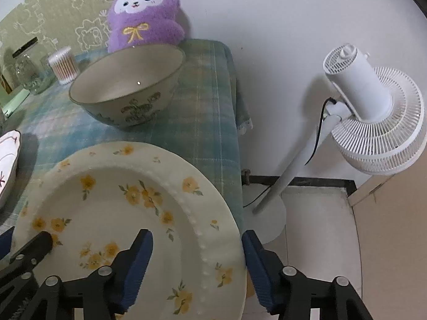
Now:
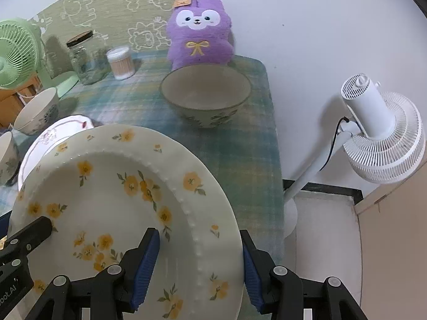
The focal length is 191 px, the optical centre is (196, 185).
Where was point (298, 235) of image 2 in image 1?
[288, 233]
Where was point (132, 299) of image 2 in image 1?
on the gripper
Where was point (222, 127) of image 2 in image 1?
[157, 122]
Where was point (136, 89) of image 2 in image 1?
hidden
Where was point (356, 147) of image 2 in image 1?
[347, 133]
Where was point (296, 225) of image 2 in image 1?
[286, 223]
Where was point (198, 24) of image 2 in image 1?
[136, 7]
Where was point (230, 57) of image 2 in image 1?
[179, 40]
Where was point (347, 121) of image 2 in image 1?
[334, 102]
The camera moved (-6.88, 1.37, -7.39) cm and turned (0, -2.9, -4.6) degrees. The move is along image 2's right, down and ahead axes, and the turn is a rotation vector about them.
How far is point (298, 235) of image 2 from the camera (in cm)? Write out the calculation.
Same point in image 1: (288, 233)
Lens distortion: too large to triangulate
Depth ≈ 89.8 cm
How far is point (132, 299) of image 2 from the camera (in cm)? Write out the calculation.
Same point in image 1: it moves with the camera, so can't triangulate
Depth ≈ 6.3 cm
